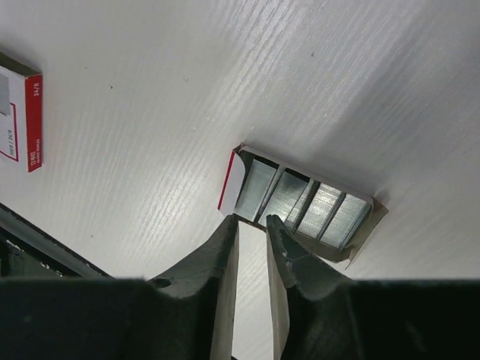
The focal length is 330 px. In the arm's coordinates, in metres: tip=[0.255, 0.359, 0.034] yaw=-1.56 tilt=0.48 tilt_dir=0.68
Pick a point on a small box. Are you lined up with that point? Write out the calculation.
Small box: pixel (4, 81)
Going straight down, the gripper lands at: (262, 200)
Gap right in the picture ≈ -0.143 m
Gap up in the picture ≈ 0.051 m
Picture right, in the arm's axes = (cos(yaw), sin(yaw)) = (cos(-1.56), sin(-1.56)) = (0.011, -1.000)
Picture up, in the arm's axes = (-sin(yaw), cos(yaw)) = (1.000, 0.011)
Move = gap right · picture right + gap up · picture up = -0.143 · (0.011, -1.000) + 0.051 · (1.000, 0.011) = (0.049, 0.144) m
Target = tip + move = (0.255, 0.359) + (0.049, 0.144) = (0.304, 0.503) m
Length of the move = √(0.049² + 0.144²) = 0.152 m
Lined up (within 0.02 m)? 0.152 ≥ 0.02, so no
